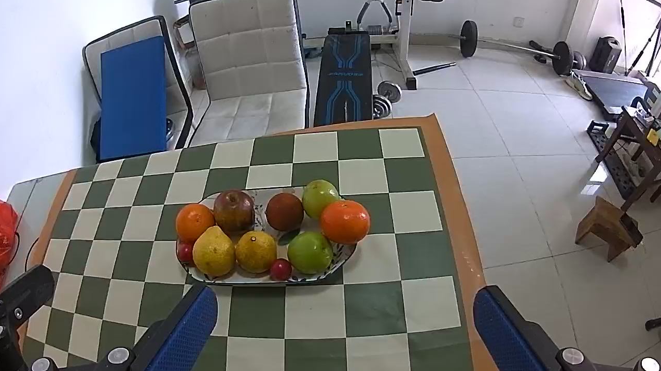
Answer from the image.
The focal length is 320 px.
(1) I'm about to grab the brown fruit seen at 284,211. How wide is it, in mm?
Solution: 54 mm
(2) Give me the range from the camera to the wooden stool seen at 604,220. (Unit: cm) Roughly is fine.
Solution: 104 cm
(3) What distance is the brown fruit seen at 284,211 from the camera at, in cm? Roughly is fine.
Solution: 44 cm
